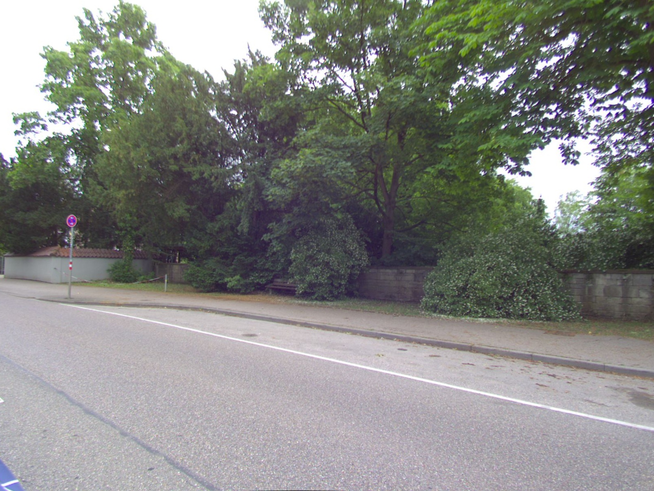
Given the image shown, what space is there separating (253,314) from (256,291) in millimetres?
6604

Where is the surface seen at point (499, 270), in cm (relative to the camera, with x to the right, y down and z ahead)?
(449, 63, 1099)

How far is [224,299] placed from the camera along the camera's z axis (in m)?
15.4

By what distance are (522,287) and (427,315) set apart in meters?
2.56

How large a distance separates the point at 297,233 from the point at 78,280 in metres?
14.4

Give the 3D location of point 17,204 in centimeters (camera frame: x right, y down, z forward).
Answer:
(-1809, -233, 2269)

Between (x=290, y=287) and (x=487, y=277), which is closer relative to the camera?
(x=487, y=277)

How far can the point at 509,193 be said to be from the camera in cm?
1649

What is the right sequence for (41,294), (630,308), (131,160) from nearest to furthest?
(630,308) < (131,160) < (41,294)

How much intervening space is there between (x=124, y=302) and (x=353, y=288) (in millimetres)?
8239

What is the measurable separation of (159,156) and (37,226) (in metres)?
14.1

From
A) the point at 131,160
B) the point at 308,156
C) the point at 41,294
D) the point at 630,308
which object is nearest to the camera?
the point at 308,156

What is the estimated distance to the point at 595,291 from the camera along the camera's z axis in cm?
1206

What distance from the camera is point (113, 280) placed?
914 inches

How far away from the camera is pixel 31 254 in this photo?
23.5 m

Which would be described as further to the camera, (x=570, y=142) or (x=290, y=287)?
(x=290, y=287)

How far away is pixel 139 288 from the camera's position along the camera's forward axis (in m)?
20.6

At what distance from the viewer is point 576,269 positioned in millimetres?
12325

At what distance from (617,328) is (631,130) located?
7797mm

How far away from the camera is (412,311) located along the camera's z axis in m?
12.5

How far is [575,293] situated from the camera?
12257 millimetres

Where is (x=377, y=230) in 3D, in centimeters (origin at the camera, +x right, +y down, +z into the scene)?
(209, -63, 1733)

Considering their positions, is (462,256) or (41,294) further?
(41,294)
